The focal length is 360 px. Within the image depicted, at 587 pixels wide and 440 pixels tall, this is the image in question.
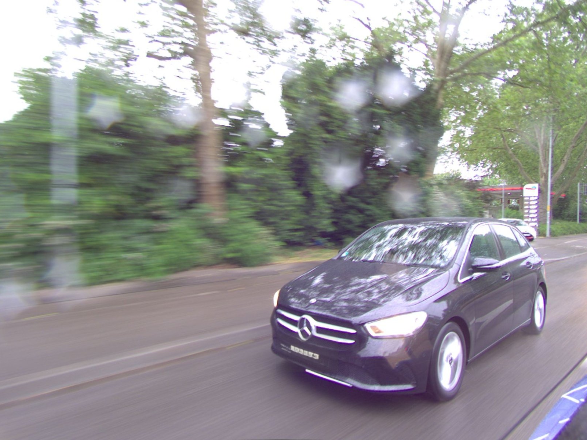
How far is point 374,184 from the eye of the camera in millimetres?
13290

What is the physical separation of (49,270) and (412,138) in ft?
39.6

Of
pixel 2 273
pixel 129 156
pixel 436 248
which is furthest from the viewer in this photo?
pixel 129 156

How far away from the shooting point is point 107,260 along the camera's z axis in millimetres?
7095

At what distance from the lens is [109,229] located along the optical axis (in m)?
7.51

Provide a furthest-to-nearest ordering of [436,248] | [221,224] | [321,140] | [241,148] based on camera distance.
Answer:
1. [321,140]
2. [241,148]
3. [221,224]
4. [436,248]

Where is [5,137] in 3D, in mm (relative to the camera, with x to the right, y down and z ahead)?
(-5129, -1412, 6317)

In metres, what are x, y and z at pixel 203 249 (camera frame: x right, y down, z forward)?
(-2.24, 0.72, 9.04)

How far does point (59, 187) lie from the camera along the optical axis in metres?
6.65

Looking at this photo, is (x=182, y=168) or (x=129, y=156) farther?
(x=182, y=168)

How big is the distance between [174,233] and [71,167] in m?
2.48

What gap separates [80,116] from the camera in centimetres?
661

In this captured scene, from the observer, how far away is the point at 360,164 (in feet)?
48.9

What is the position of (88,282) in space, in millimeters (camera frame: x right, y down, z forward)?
(-3802, 1106, 6644)

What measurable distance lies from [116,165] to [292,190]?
5.76m

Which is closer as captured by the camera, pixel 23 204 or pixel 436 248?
pixel 436 248

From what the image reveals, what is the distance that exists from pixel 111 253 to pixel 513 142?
151 feet

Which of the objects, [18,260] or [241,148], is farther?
[241,148]

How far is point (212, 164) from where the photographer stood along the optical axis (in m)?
9.92

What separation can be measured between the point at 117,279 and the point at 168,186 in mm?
2729

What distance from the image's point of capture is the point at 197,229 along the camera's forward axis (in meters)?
8.54

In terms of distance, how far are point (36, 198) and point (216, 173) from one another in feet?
14.5

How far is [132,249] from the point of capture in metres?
7.74
